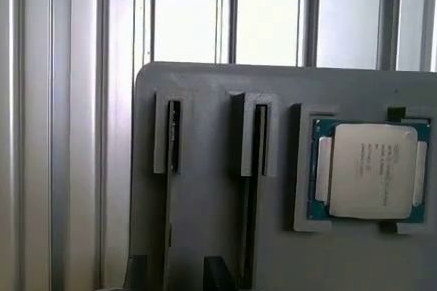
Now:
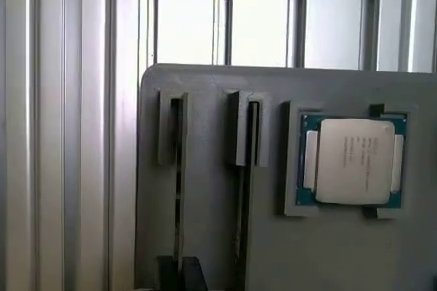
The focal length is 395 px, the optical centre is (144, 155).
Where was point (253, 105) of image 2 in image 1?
[261, 108]
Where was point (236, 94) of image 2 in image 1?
[241, 96]
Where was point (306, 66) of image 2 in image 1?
[318, 65]
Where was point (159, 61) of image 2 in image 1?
[156, 59]
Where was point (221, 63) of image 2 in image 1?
[224, 61]
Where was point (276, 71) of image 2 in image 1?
[285, 70]
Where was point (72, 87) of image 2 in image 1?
[60, 87]
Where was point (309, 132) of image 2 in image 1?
[322, 138]
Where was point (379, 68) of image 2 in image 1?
[399, 67]
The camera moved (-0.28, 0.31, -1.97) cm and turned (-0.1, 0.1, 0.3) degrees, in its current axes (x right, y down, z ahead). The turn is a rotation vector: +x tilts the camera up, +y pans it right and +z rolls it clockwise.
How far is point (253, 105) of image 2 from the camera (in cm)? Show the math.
Same point in image 1: (261, 108)
Lens distortion: small
Without the rotation = (261, 108) rotated by (0.1, -0.1, -0.3) degrees = (260, 107)
Shift in x = 260 - 253 = 7 px, too small to triangulate
Depth ~ 17.8 cm
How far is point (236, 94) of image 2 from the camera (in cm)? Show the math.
Same point in image 1: (241, 96)
Lens distortion: small
Without the rotation = (241, 96) rotated by (0.1, -0.1, -0.3) degrees = (240, 95)
Shift in x = 240 - 236 = 4 px, too small to triangulate
Depth ~ 18.7 cm
